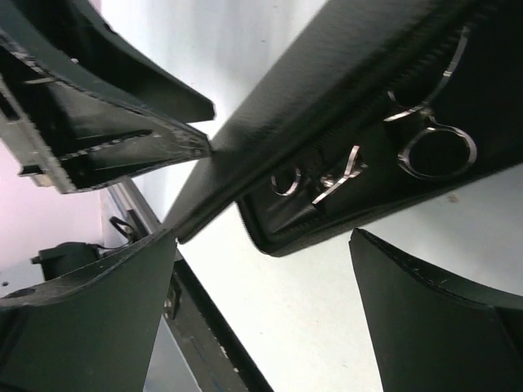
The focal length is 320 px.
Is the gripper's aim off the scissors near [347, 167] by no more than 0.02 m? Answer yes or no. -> no
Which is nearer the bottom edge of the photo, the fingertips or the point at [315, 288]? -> the point at [315, 288]
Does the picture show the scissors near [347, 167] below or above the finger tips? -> above
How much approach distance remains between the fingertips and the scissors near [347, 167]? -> roughly 0.044 m
